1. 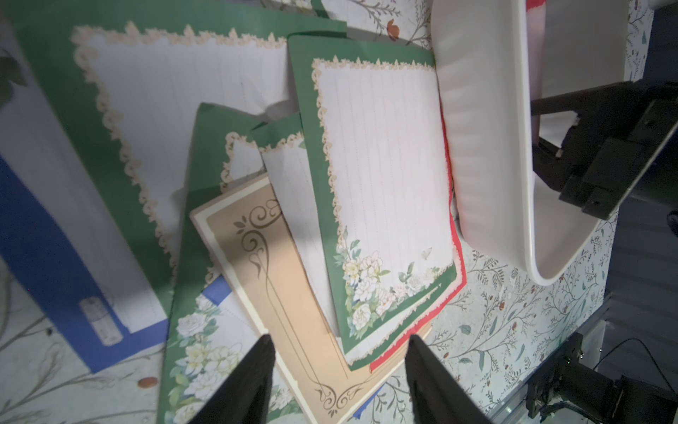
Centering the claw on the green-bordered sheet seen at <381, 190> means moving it 2.7 cm to the right and 3.2 cm up.
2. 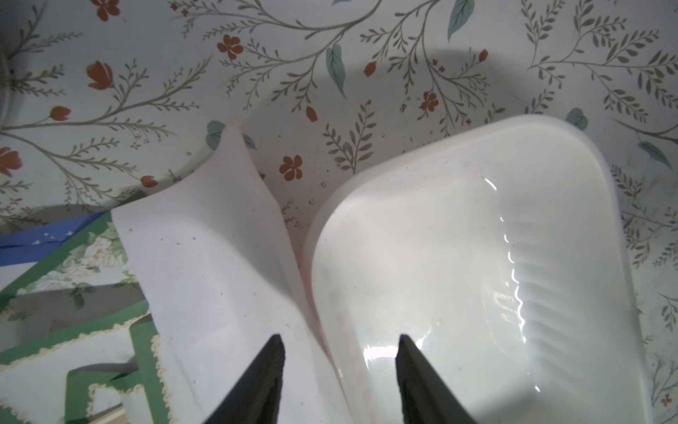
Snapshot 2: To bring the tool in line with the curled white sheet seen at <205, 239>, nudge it left.
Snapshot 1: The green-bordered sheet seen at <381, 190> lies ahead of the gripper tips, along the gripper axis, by 7.5 cm.
